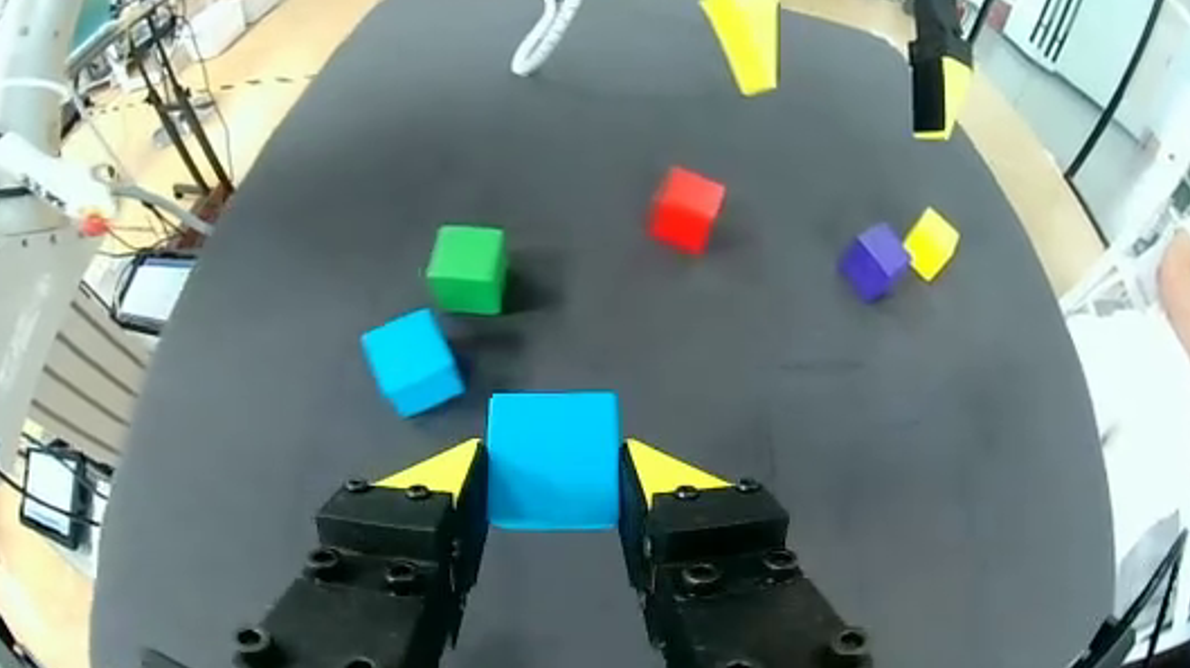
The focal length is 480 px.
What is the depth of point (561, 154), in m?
0.300
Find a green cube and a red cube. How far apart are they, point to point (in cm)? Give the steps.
Green cube: at (469, 257), depth ≈ 21.0 cm
Red cube: at (687, 201), depth ≈ 24.0 cm
Gap across the image ≈ 11.0 cm
Depth gap = 24.0 − 21.0 = 3.0 cm
Straight-line distance = √(gap across the image² + depth gap²) = √(11.0² + 3.0²) = 11.4 cm
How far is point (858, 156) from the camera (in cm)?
32.7
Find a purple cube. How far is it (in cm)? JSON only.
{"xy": [878, 257], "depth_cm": 22.7}
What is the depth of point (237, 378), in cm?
19.5
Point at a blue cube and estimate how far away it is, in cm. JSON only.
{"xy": [552, 441], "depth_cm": 10.2}
